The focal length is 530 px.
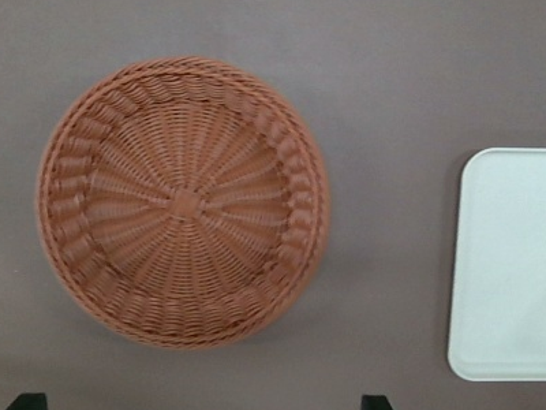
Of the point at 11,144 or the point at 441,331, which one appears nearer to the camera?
the point at 11,144

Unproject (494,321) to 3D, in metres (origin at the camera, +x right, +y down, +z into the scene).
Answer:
(0.254, 0.134, 0.611)

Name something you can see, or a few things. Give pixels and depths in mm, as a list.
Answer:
- tray [518,254]: 603 mm

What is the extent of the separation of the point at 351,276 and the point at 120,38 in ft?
1.174

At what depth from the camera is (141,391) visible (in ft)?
1.982

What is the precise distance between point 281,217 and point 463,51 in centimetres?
25.9

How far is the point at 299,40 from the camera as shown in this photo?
1.855ft

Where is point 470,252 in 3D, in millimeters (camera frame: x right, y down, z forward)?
(220, 53, 600)

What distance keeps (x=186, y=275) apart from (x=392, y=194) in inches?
9.57

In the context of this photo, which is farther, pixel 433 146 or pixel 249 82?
pixel 433 146

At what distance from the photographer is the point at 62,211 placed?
0.537 m

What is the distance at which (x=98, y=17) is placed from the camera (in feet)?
1.813

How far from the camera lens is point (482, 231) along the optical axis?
0.597m

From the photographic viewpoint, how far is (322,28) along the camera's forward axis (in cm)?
56.5

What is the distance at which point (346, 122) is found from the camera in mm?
578

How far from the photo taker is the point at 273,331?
60.2 centimetres

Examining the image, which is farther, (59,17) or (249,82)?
(59,17)

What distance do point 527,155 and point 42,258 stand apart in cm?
54.6
